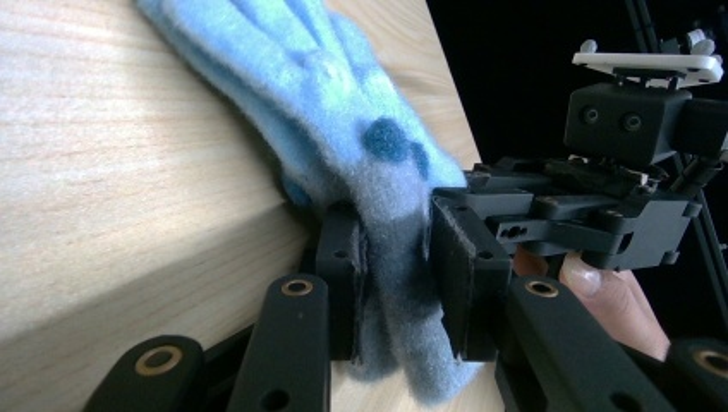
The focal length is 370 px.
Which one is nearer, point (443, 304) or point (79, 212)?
point (79, 212)

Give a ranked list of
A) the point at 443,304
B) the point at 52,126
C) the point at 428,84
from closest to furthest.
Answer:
the point at 52,126
the point at 443,304
the point at 428,84

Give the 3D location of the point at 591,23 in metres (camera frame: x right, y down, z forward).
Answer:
(0.566, -0.456, 0.920)

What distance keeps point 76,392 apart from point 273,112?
0.062m

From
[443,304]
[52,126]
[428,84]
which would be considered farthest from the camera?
[428,84]

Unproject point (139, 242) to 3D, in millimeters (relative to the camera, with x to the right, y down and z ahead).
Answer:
(-41, 7, 68)

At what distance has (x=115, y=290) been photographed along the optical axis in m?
0.062

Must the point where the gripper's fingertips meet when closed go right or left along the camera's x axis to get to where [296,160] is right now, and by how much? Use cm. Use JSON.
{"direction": "left", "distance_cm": 2.6}

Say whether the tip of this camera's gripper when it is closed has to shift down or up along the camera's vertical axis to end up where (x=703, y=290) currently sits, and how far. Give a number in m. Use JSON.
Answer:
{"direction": "down", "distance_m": 0.227}

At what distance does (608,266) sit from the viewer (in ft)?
0.472

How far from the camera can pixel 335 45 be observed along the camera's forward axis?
4.12 inches

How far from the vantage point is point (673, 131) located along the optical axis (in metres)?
0.157

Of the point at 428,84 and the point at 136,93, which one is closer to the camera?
the point at 136,93

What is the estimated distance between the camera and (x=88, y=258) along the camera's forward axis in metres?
0.060

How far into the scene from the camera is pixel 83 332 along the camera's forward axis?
57 millimetres

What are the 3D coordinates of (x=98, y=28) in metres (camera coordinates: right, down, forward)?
(-0.052, -0.035, 0.072)

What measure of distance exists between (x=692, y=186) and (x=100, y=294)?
0.223 metres

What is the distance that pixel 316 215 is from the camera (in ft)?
0.327

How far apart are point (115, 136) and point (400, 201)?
0.063 m

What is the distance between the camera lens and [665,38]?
0.945m

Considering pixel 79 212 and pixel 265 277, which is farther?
pixel 265 277

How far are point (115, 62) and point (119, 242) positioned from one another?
0.037 meters

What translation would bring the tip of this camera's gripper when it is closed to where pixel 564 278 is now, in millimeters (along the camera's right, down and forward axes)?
(76, 24, 45)

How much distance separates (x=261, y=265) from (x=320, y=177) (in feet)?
0.085

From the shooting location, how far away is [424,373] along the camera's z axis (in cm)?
9.2

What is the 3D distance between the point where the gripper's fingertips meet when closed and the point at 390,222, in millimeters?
20

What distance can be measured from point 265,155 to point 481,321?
62 mm
